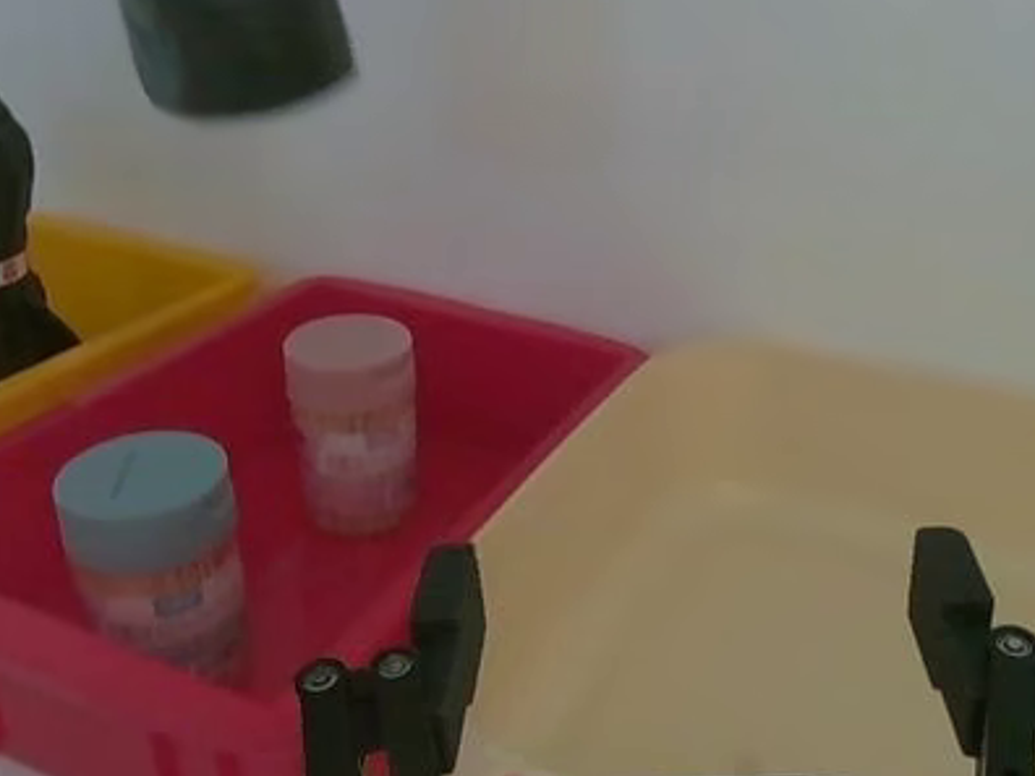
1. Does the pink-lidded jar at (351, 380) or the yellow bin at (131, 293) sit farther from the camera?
yellow bin
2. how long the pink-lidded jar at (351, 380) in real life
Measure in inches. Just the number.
3
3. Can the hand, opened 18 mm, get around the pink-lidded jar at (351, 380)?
No
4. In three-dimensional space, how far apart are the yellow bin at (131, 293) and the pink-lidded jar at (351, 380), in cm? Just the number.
20
